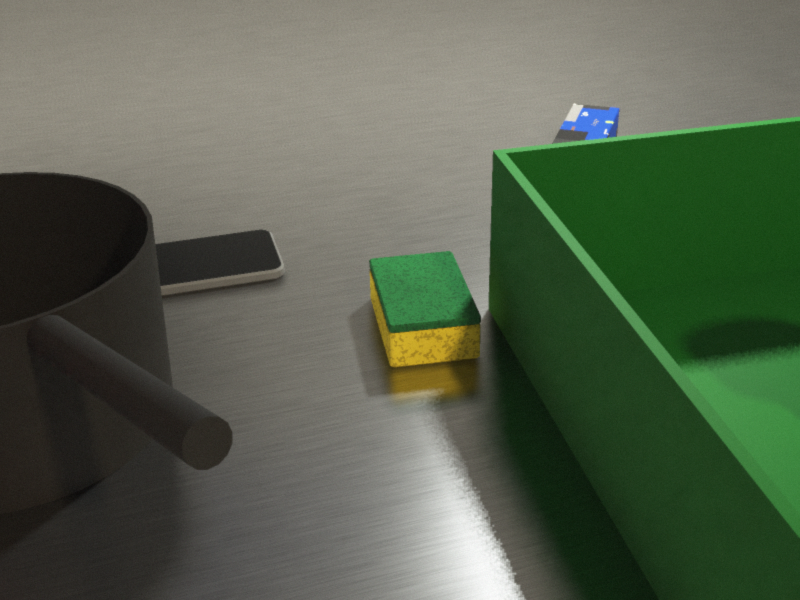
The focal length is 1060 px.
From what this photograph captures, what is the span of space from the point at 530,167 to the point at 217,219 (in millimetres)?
301

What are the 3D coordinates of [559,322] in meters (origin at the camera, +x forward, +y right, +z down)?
(0.603, 0.091, 0.013)

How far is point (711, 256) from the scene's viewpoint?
0.762 meters

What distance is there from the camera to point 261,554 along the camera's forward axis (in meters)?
0.545

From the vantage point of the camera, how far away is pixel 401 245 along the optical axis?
0.832 m

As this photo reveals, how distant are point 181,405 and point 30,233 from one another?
13.20 inches

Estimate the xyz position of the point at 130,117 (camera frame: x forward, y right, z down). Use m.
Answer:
(1.081, -0.274, -0.186)

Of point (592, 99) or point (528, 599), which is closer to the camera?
point (528, 599)

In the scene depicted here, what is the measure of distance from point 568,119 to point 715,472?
565 mm

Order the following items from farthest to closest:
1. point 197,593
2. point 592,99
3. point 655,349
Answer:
point 592,99 → point 197,593 → point 655,349

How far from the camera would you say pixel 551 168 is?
696 millimetres

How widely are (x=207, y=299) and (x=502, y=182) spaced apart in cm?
23.6

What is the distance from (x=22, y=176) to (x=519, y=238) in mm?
319

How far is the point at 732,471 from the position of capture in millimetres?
423

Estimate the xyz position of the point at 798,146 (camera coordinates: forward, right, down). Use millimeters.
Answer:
(731, 275, -106)

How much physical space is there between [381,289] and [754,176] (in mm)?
271

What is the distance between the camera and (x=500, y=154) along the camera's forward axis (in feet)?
2.233

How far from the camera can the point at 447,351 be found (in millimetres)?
686

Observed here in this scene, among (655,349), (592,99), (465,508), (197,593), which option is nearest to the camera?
(655,349)

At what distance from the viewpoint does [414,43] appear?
127.5cm

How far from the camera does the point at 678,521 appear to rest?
0.480 meters

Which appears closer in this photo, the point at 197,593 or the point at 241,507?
the point at 197,593
